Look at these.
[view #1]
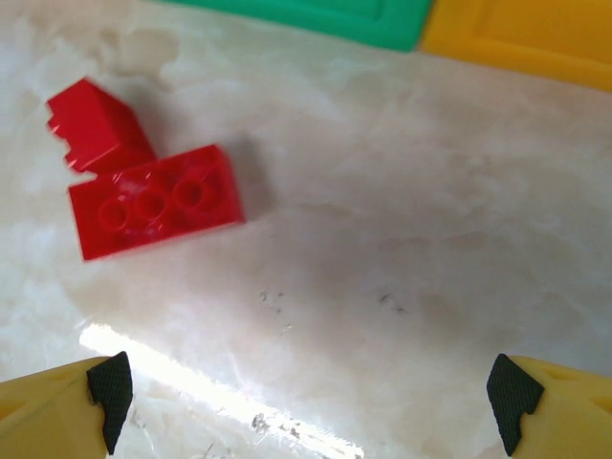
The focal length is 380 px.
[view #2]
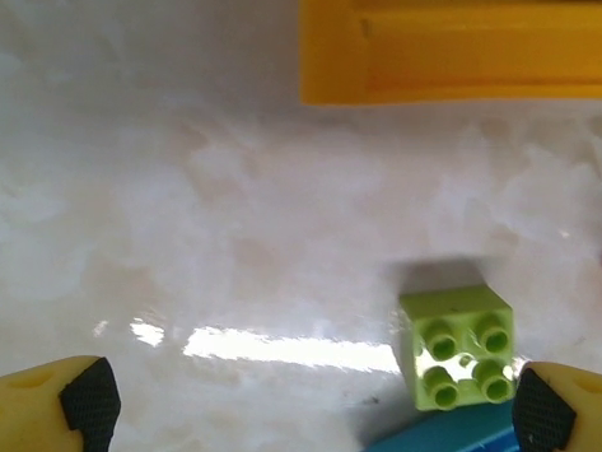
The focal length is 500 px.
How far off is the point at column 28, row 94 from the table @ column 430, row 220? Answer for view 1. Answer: 19.5 centimetres.
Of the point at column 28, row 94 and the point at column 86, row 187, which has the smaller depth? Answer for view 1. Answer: The point at column 86, row 187.
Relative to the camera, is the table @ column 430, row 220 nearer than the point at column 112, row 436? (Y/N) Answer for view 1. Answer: N.
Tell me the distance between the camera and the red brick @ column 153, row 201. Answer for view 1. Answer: 15.0 centimetres.
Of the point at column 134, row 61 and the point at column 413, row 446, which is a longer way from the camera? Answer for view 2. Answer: The point at column 413, row 446.
